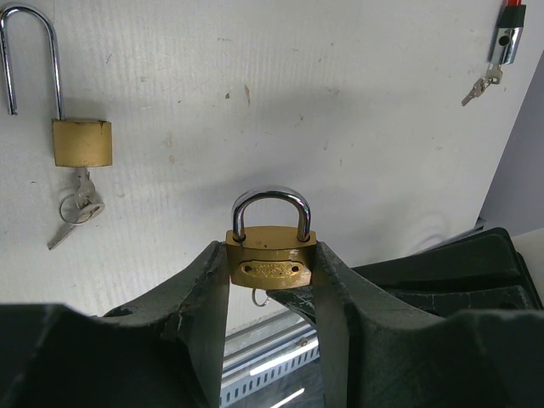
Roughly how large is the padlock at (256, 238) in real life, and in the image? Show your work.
Real size ≈ 3.7 cm
Edges: (225, 240), (315, 235)
Apparent size = √((315 − 225)² + (240 − 235)²) = 90 px
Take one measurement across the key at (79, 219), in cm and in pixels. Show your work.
Real size ≈ 4.3 cm
Edges: (47, 244), (101, 203)
Apparent size = √((101 − 47)² + (244 − 203)²) = 68 px
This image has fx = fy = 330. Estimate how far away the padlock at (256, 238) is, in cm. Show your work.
Distance from the camera = focal length × real size / apparent size = 330 × 3.7 / 90 = 13.6 cm
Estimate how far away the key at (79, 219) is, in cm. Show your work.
Distance from the camera = focal length × real size / apparent size = 330 × 4.3 / 68 = 20.9 cm
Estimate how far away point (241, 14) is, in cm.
21.9
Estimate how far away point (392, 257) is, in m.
0.475
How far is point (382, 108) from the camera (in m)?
0.333
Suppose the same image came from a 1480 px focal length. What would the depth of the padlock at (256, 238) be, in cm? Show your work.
Distance from the camera = focal length × real size / apparent size = 1480 × 3.7 / 90 = 60.8 cm
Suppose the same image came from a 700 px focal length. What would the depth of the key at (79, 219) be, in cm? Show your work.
Distance from the camera = focal length × real size / apparent size = 700 × 4.3 / 68 = 44.3 cm
